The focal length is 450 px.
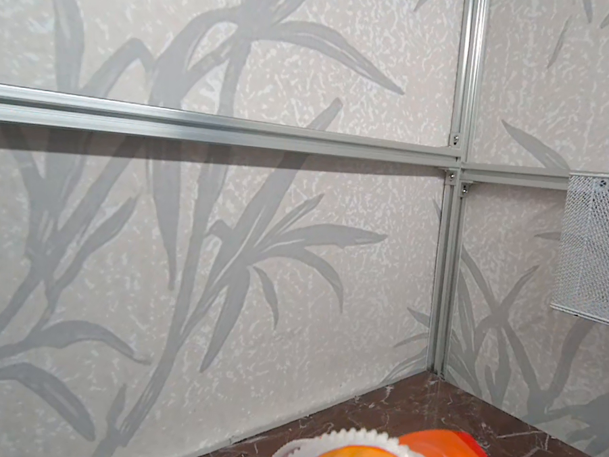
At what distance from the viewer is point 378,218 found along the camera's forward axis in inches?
30.30

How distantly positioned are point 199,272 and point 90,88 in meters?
0.222

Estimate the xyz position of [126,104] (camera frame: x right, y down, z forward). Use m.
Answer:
(-0.171, -0.113, 0.498)

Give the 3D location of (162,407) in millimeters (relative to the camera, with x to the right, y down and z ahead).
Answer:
(-174, 215, 603)

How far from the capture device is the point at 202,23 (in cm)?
56.8

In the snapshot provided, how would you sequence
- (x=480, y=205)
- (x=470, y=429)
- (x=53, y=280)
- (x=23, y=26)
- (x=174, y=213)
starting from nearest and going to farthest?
(x=23, y=26) → (x=53, y=280) → (x=174, y=213) → (x=470, y=429) → (x=480, y=205)

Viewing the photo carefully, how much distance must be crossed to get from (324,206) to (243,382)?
0.269 m

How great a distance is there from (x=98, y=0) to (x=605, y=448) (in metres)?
0.865

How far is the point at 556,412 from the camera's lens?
69.3cm

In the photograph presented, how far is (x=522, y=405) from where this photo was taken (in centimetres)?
74.6

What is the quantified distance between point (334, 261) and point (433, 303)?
10.66 inches

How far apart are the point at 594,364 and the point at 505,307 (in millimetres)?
172

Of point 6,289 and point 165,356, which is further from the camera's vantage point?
point 165,356

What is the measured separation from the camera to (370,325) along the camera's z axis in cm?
79.3

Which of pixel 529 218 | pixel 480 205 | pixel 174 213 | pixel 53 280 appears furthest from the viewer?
pixel 480 205

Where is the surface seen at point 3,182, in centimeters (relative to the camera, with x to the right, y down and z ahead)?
(-27.8, -3.8, 48.9)

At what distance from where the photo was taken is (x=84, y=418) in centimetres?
55.3

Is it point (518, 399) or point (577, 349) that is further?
point (518, 399)

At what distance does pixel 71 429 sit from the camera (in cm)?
54.8

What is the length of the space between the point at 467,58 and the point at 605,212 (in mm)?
359

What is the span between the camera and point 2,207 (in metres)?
0.492

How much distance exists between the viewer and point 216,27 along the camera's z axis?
579 mm
